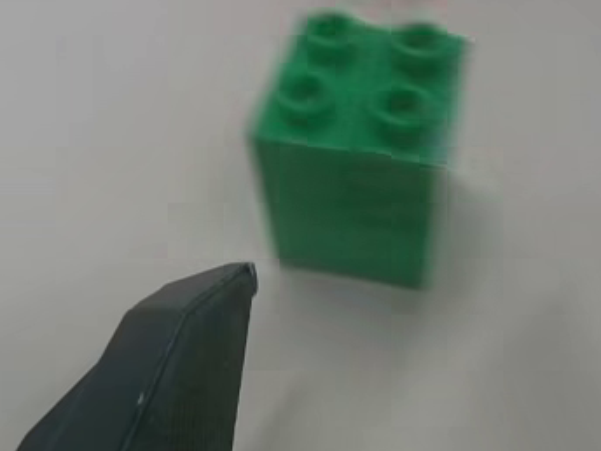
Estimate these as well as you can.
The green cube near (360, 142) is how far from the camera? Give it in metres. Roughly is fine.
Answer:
about 0.10 metres
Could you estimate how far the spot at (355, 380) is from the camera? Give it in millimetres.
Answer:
about 115 millimetres
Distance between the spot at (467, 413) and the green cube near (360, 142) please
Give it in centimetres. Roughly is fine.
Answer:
about 5 centimetres
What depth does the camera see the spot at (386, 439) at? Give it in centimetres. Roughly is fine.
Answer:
about 11 centimetres
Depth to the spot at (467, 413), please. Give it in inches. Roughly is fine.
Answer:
about 4 inches
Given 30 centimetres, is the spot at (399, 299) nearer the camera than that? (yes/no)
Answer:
yes
